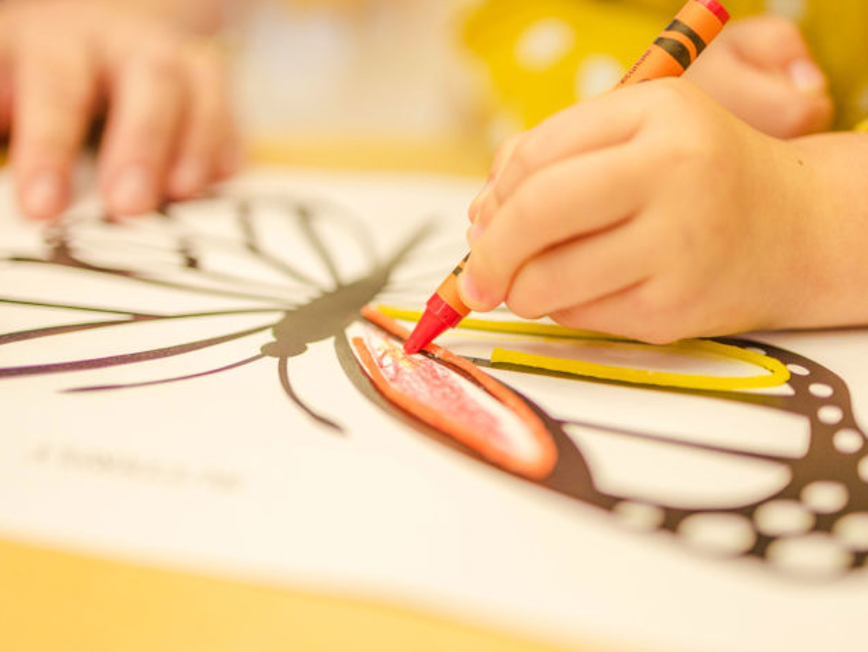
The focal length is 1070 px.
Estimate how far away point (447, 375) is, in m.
0.193
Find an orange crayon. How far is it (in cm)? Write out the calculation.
Position in the image: (644, 68)
Edges: (405, 348), (716, 2)
Size in the image = √((716 - 405)² + (348 - 2)²) = 465 px
Real size ≈ 8.6 cm
Distance from the camera = focal length · real size / size in the image = 1070 · 8.6 / 465 = 19.8 cm
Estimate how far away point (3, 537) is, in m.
0.155
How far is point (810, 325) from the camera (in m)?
0.208
